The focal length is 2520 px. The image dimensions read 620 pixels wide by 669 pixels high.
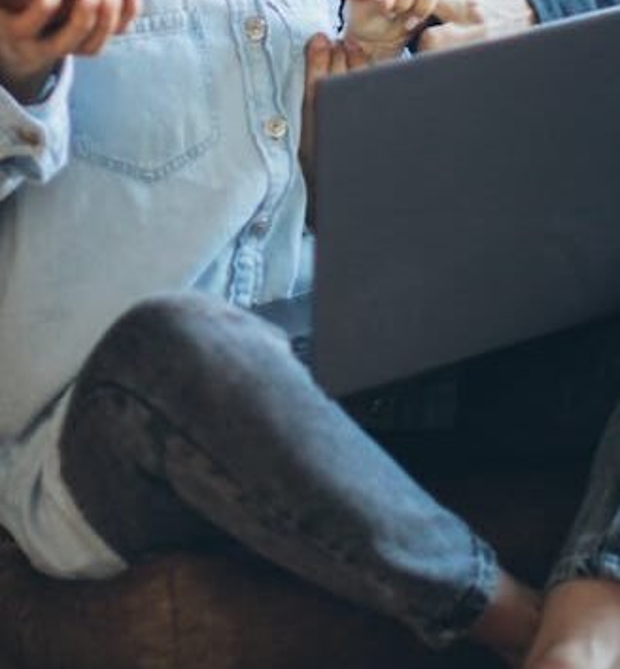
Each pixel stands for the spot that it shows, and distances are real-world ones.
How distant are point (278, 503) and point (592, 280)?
1.00 feet

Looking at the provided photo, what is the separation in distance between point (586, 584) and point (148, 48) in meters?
0.47

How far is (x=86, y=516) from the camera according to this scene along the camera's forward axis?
5.58ft

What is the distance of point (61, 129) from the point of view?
5.29 feet

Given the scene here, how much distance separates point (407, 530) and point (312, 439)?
3.4 inches

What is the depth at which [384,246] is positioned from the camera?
158 centimetres

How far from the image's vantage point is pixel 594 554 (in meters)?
1.65

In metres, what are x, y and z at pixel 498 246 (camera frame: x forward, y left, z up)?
(1.67, -0.12, 0.06)

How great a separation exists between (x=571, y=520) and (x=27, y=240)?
44cm

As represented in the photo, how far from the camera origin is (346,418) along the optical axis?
1.64 meters

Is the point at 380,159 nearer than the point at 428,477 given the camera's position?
Yes

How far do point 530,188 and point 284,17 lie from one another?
24 centimetres

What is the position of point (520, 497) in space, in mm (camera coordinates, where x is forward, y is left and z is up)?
(1827, -151, -117)

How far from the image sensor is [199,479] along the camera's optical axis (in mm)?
1621

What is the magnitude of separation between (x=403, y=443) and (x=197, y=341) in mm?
304

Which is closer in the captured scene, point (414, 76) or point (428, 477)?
point (414, 76)

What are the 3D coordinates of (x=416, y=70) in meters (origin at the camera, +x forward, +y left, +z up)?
(1.55, -0.07, 0.16)

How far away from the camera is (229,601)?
1673mm

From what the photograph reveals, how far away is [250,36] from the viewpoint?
5.84ft

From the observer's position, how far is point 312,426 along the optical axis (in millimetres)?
1607
